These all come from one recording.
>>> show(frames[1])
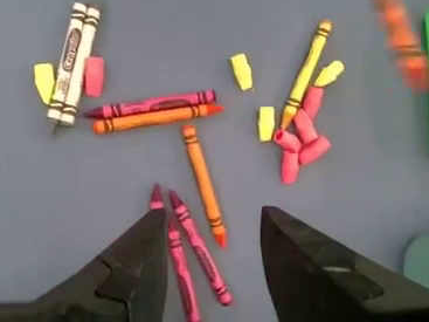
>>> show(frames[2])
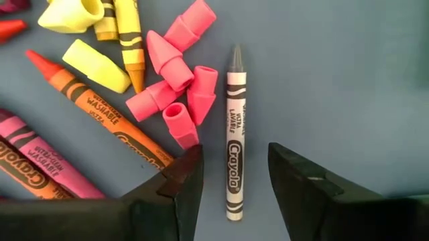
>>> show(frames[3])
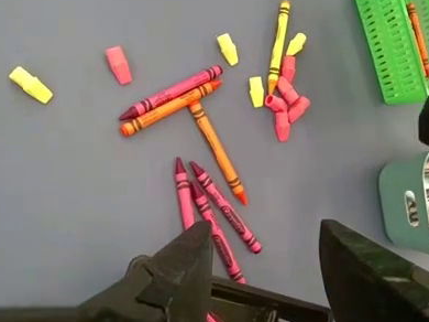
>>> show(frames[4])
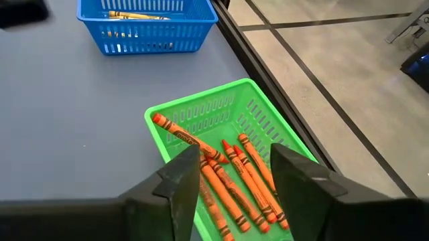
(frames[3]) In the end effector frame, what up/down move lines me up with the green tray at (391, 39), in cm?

6.3 cm up.

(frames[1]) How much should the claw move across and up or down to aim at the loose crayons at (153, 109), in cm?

2.6 cm left / 0.1 cm up.

